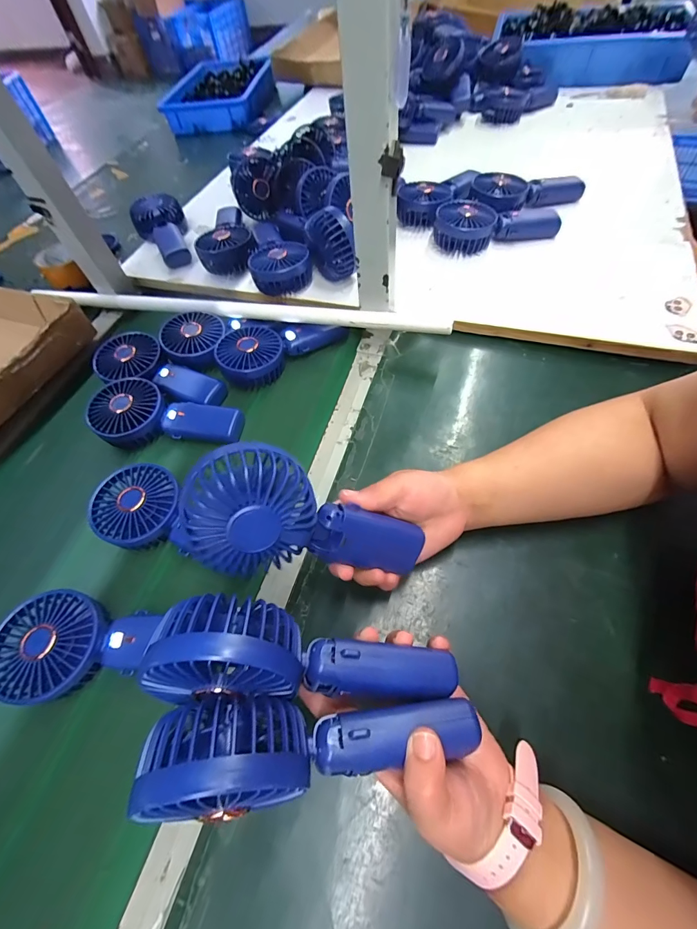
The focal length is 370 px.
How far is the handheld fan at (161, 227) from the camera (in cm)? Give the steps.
Edge pixels: (153, 194), (173, 269)
Actual size ≈ 13.0 cm
Apparent size = √((173 - 153)² + (269 - 194)²) = 78 px
Depth = focal length · actual size / apparent size = 370 · 13.0 / 78 = 61.7 cm
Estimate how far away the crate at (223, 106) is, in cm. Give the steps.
Edge pixels: (159, 103), (275, 93)
Actual size ≈ 33.2 cm
Apparent size = √((275 - 159)² + (103 - 93)²) = 116 px
Depth = focal length · actual size / apparent size = 370 · 33.2 / 116 = 105.9 cm
